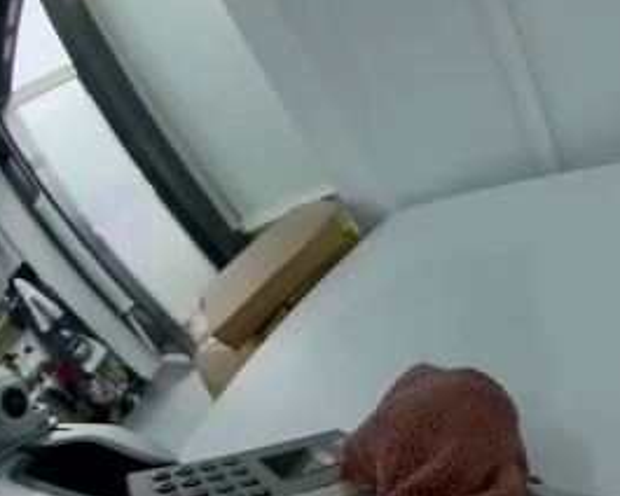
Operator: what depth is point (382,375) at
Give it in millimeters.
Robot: Roughly 278 millimeters from the viewpoint.
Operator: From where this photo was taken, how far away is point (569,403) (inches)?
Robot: Close to 5.8 inches.
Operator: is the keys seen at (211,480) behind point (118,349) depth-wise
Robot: no
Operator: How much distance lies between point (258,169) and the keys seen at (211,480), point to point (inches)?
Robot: Around 49.2 inches.
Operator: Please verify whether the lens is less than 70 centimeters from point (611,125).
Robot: yes
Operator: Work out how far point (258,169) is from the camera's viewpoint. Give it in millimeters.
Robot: Maybe 1330 millimeters.
